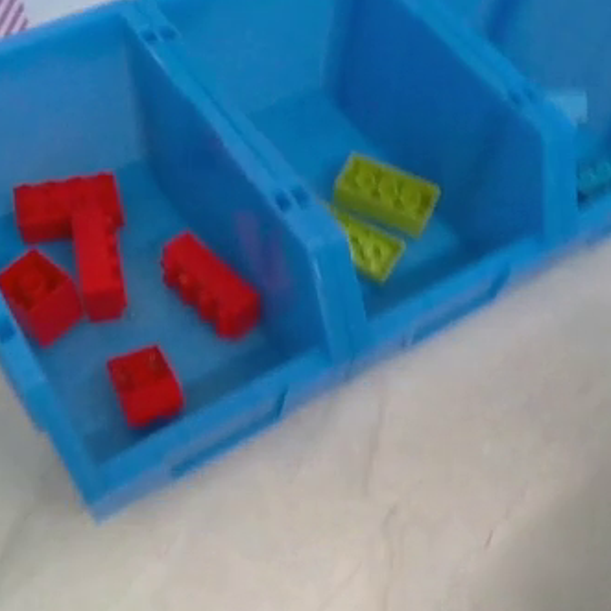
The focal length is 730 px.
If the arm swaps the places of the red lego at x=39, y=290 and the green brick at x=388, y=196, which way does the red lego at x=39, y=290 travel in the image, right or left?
Right.
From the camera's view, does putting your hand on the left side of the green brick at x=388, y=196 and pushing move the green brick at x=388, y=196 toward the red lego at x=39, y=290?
No.
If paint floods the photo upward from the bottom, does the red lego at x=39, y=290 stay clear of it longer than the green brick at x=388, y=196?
No.
